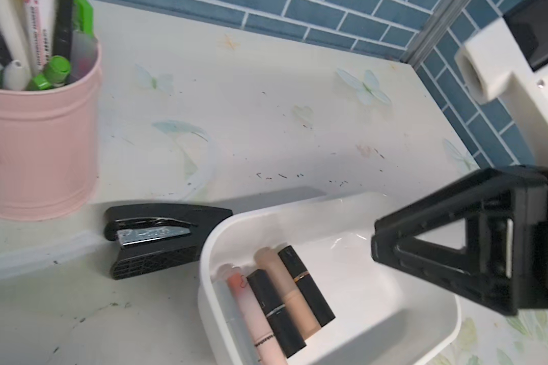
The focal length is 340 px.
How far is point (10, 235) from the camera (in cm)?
24.2
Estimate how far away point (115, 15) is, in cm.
39.2
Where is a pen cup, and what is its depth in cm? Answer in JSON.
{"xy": [16, 141], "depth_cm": 19.5}
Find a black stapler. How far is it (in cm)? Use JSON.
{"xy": [159, 232], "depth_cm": 27.4}
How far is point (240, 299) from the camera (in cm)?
28.1
